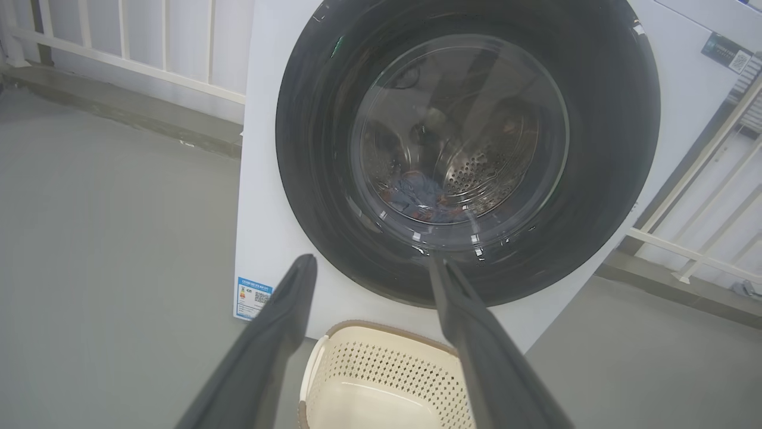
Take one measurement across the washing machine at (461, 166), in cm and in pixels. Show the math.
Real size ≈ 60.5 cm
Edges: (242, 152), (665, 179)
Apparent size = √((665 − 242)² + (179 − 152)²) = 424 px
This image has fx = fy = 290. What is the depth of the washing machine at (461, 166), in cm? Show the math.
Distance = focal length × real size / apparent size = 290 × 60.5 / 424 = 41.4 cm
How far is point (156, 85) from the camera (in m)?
1.254
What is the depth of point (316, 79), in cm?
34.6
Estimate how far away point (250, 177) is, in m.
0.444
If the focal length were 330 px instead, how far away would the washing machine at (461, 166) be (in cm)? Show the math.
Distance = focal length × real size / apparent size = 330 × 60.5 / 424 = 47.1 cm
